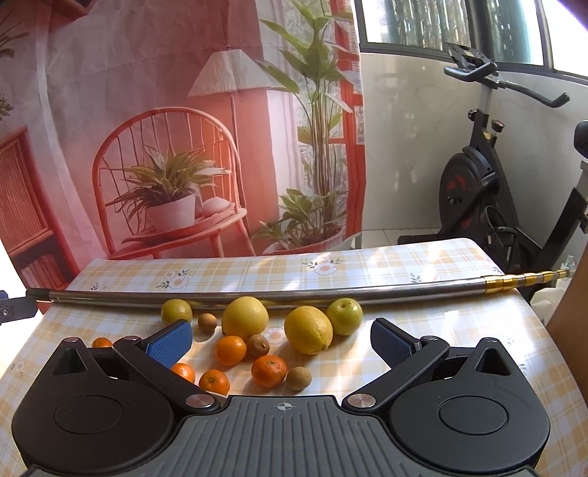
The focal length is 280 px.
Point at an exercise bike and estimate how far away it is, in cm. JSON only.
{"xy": [476, 204], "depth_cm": 88.8}
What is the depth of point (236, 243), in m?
0.84
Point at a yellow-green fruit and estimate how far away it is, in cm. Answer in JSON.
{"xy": [174, 308], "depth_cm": 35.8}
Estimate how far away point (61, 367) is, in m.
0.06
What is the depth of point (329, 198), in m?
0.94
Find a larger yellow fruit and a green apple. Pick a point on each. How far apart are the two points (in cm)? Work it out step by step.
Larger yellow fruit: pixel (307, 327), depth ≈ 30.0 cm
Green apple: pixel (344, 313), depth ≈ 32.2 cm
Difference across the image ≈ 4.8 cm
Depth difference = 32.2 - 30.0 = 2.2 cm
Straight-line distance = sqrt(difference across the image^2 + depth difference^2) = sqrt(4.8^2 + 2.2^2) = 5.3 cm
